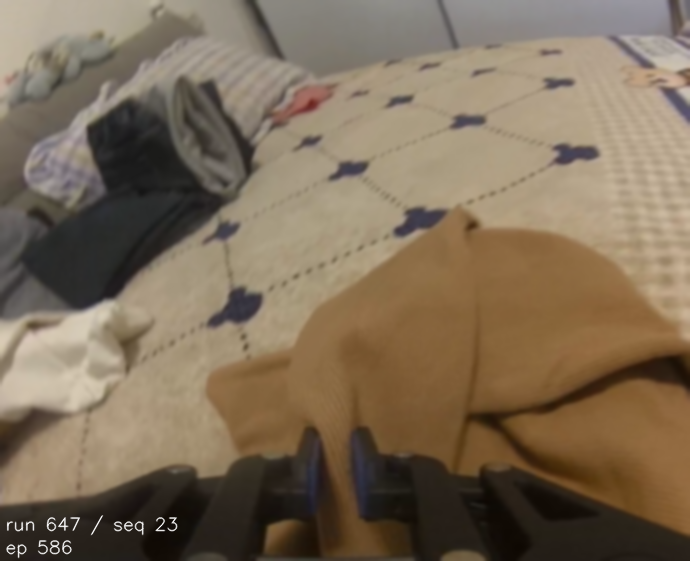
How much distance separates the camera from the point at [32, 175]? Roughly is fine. 719 millimetres
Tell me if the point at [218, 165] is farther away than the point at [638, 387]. Yes
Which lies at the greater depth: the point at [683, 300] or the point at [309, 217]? The point at [309, 217]
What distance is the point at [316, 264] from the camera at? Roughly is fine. 437 millimetres
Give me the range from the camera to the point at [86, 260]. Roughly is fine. 578 millimetres
